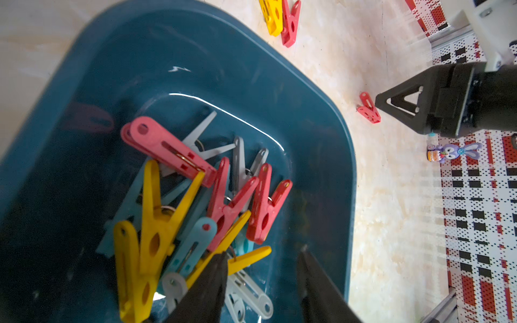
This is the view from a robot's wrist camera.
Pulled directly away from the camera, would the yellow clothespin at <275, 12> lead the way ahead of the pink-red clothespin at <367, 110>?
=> no
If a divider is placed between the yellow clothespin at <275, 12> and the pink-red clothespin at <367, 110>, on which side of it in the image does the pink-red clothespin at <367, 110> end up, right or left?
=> right
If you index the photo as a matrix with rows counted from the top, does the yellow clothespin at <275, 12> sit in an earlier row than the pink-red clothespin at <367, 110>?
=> yes
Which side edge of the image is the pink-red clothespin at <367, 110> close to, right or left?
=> right
